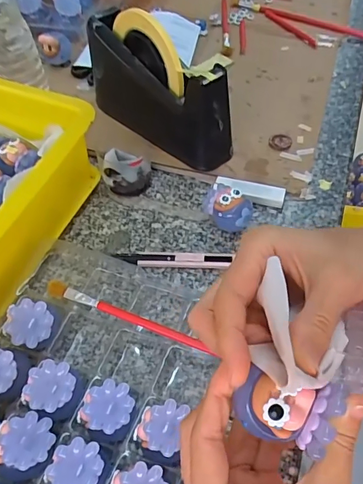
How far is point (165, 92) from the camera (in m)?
0.472
